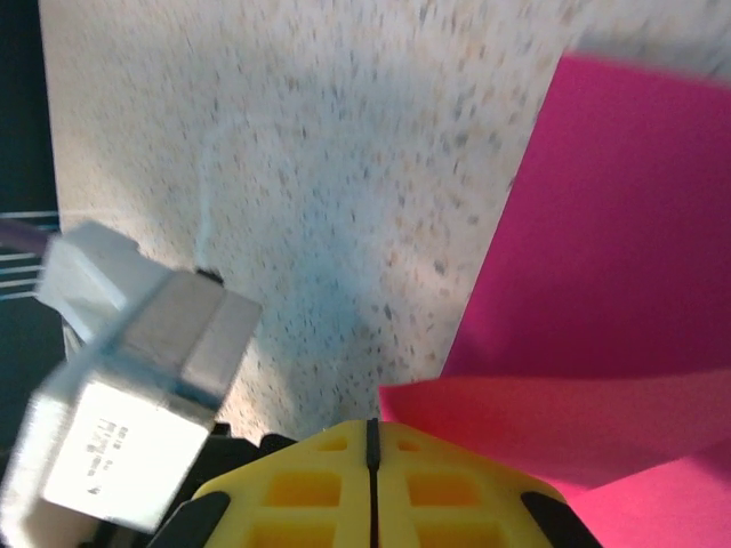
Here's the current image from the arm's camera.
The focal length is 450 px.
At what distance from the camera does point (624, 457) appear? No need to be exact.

Approximately 9 centimeters.

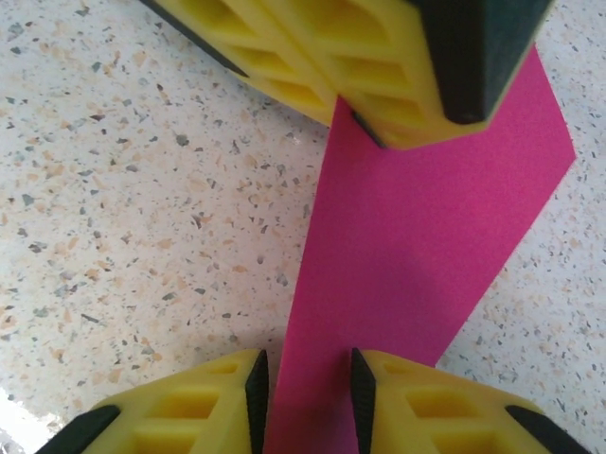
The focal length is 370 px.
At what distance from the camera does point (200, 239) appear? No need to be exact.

Approximately 10 centimeters.

